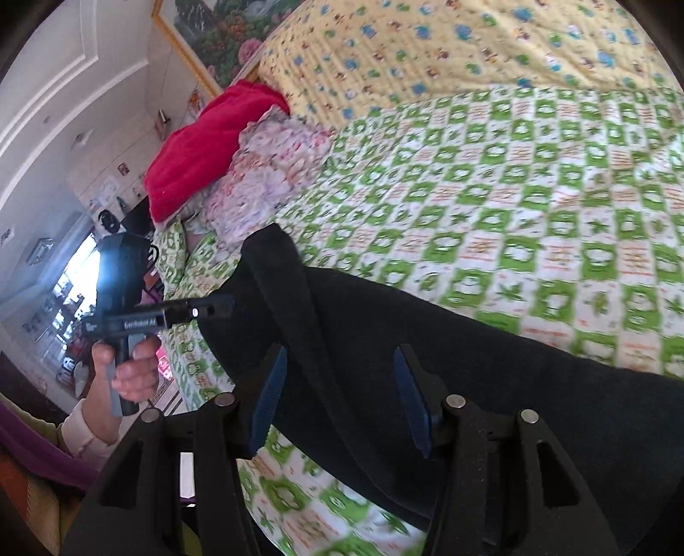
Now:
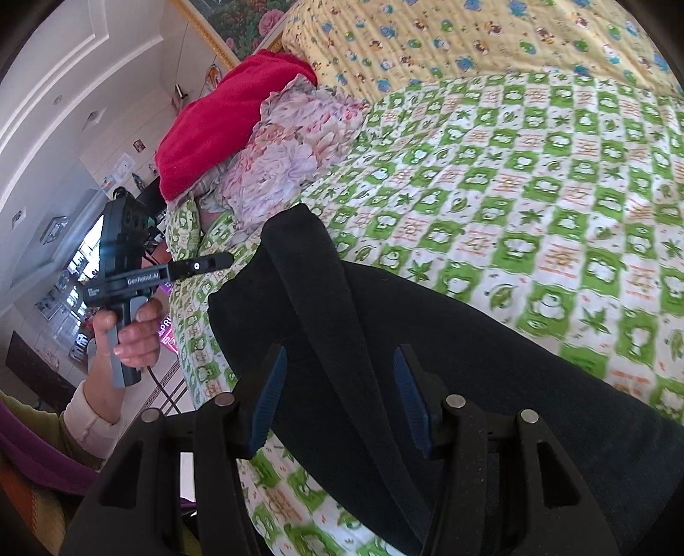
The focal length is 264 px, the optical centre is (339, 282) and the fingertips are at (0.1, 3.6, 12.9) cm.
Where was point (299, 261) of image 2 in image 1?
[275, 273]
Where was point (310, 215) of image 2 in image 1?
[282, 233]
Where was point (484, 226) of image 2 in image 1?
[420, 230]
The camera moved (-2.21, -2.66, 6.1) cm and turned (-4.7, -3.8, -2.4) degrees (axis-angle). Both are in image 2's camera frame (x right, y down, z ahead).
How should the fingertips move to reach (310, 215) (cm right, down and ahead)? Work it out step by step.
Same point in image 1: (282, 233)
Lens distortion: small
Without the rotation = (282, 233) rotated by (4.7, 3.8, 2.4) degrees = (302, 209)
Shift in x = 302 − 310 = -8 px, too small to triangulate
Estimated depth ≈ 34.5 cm
Right of the camera ≈ -3.9 cm
Down from the camera ≈ -8.9 cm
Offset = (right, down, depth) − fingertips = (-3.9, -8.9, 34.5) − (0.1, 3.6, 12.9) = (-4.0, -12.5, 21.6) cm
Would closing now pinch that exact spot? no
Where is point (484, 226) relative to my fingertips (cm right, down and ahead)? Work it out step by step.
Same point in image 1: (420, 230)
Lens distortion: too large to triangulate
Estimated depth ≈ 22.0 cm
Right of the camera ≈ 13.7 cm
Down from the camera ≈ -5.3 cm
Offset = (right, down, depth) − fingertips = (13.7, -5.3, 22.0) − (0.1, 3.6, 12.9) = (13.6, -8.9, 9.1) cm
Would closing now pinch that exact spot? no
